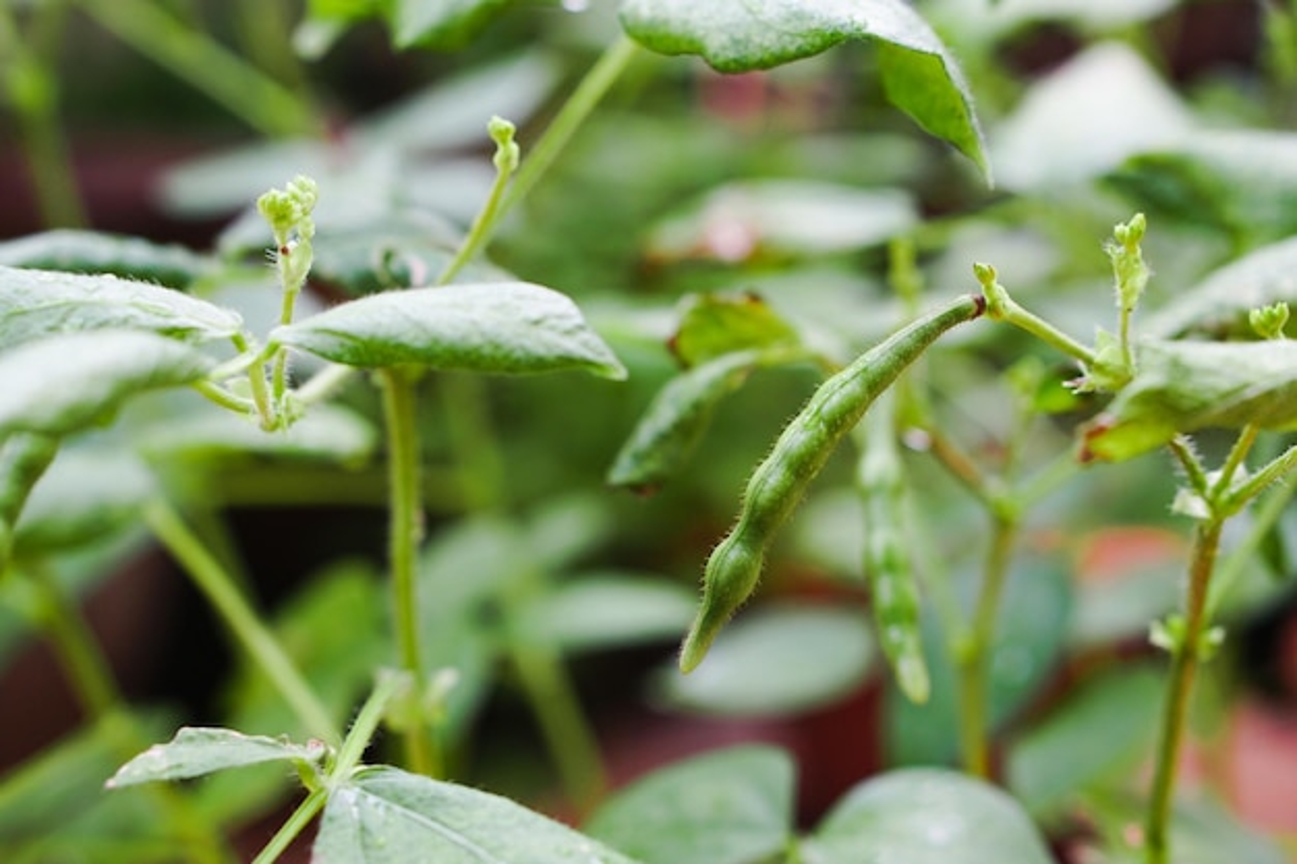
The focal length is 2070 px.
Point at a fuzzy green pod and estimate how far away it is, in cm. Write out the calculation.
Location: (804, 465)
Edges: (680, 668), (966, 295)
Size in pixels = sqrt((966 - 680)**2 + (668 - 295)**2) = 470 px
Physical size ~ 4.7 cm
Distance = focal length * physical size / size in pixels = 2070 * 4.7 / 470 = 20.7 cm
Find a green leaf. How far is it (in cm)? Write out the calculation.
Location: (458, 332)
Edges: (272, 332), (612, 353)
Size in pixels = sqrt((612 - 272)**2 + (353 - 332)**2) = 341 px
Physical size ~ 3.4 cm
Distance = focal length * physical size / size in pixels = 2070 * 3.4 / 341 = 20.6 cm
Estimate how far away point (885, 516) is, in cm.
26.5
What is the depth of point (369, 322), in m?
0.209
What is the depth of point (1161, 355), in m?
0.195
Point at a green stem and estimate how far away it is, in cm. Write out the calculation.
Location: (407, 543)
Edges: (394, 369), (419, 771)
Size in pixels = sqrt((419 - 394)**2 + (771 - 369)**2) = 403 px
Physical size ~ 5.0 cm
Distance = focal length * physical size / size in pixels = 2070 * 5.0 / 403 = 25.7 cm
